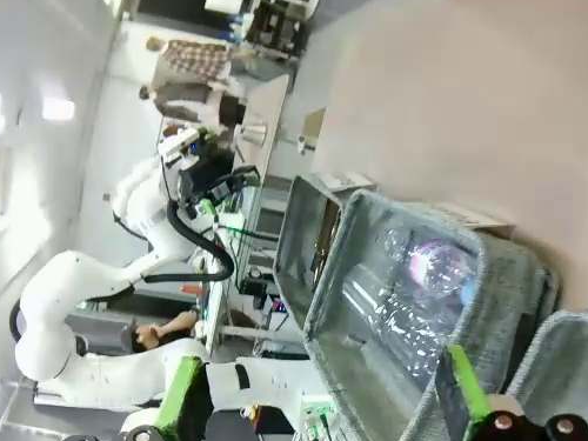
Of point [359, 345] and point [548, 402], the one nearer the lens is point [548, 402].
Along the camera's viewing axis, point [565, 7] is 13.3 inches out.
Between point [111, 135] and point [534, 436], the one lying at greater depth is point [111, 135].
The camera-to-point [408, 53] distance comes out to 25.4 inches.
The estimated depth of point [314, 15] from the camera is 172.2 inches.
